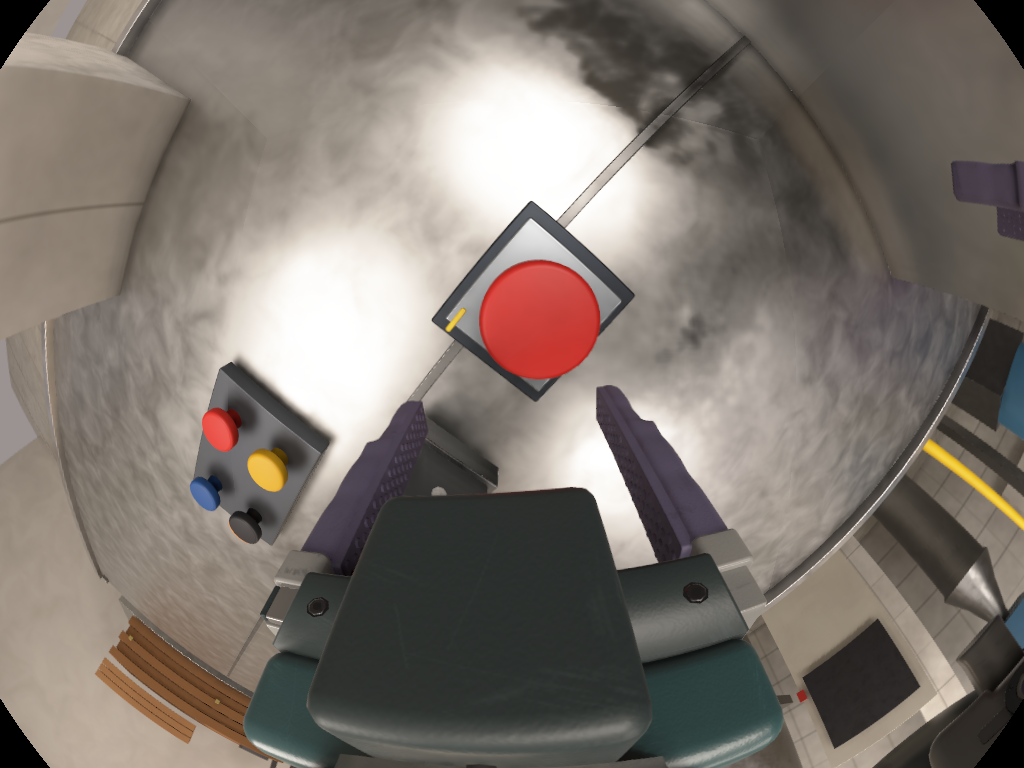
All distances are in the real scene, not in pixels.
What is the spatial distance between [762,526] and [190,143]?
0.887 metres

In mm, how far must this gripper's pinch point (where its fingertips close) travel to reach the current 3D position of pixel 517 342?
46

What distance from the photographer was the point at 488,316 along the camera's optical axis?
19.3cm

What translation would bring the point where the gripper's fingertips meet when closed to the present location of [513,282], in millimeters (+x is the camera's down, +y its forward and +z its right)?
(-66, 18, 2)

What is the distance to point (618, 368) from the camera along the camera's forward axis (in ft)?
1.063

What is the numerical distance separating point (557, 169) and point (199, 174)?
1.233ft

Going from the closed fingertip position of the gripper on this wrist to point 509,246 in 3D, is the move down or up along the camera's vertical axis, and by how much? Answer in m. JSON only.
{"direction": "up", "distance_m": 0.101}

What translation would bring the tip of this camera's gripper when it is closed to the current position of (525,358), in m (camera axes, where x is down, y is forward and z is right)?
(-0.026, 0.033, 0.008)

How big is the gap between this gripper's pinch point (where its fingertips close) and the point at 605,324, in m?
0.120

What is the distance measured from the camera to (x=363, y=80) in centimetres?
22.1

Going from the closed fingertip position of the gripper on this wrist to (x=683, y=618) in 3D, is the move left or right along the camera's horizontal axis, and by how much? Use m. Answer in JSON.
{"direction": "right", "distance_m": 0.028}

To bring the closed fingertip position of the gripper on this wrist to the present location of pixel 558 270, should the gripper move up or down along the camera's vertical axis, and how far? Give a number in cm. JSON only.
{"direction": "up", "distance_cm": 7.2}

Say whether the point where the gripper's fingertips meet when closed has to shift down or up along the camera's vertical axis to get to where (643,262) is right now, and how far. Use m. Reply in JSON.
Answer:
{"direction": "up", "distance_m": 0.117}

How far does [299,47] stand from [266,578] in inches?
29.41

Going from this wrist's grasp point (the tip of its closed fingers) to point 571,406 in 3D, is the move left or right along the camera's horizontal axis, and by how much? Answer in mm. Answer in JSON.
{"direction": "right", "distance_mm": 57}

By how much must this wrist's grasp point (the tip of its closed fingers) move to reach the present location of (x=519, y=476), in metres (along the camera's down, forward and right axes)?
(0.084, 0.200, 0.009)

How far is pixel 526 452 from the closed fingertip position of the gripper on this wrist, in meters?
0.197

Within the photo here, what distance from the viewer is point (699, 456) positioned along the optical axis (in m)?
0.363

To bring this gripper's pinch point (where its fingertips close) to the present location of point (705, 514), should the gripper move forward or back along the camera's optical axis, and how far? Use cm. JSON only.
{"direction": "back", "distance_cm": 9.0}

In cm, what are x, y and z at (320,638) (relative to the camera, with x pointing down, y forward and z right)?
(4.3, 4.5, -3.3)
